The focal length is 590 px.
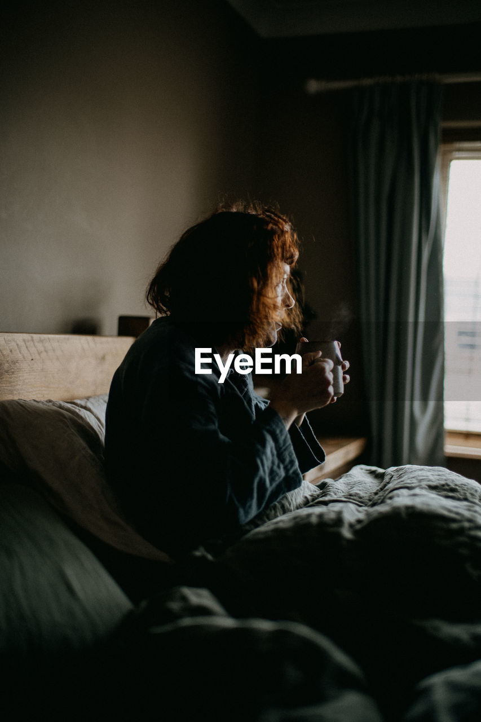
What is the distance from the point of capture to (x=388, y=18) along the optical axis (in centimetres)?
268

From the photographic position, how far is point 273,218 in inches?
48.2

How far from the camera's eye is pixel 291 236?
1.23m

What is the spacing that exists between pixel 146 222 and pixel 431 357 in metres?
1.36

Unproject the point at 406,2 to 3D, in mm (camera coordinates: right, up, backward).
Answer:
(744, 1609, -2641)

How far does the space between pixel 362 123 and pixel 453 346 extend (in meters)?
1.08

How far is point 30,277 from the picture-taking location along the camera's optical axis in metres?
1.46

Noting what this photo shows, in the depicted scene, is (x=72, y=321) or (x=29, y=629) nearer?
(x=29, y=629)

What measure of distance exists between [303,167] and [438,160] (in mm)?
635

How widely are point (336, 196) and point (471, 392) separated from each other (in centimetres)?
111

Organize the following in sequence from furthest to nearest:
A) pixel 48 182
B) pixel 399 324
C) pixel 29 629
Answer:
pixel 399 324, pixel 48 182, pixel 29 629

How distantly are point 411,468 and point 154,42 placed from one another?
66.1 inches

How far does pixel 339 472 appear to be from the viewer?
2.51m

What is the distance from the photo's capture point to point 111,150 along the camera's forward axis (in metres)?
1.79

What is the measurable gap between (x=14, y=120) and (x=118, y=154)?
19.0 inches

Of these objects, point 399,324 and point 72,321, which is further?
point 399,324

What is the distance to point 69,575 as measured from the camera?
737 millimetres

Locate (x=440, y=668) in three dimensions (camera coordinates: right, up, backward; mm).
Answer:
(210, -323, -618)

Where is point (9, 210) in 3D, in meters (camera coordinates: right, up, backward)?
(-0.54, 0.35, -1.38)

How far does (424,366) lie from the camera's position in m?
2.58

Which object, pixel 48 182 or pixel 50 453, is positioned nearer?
pixel 50 453

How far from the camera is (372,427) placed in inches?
103

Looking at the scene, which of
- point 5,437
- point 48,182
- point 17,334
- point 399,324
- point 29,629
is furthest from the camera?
point 399,324
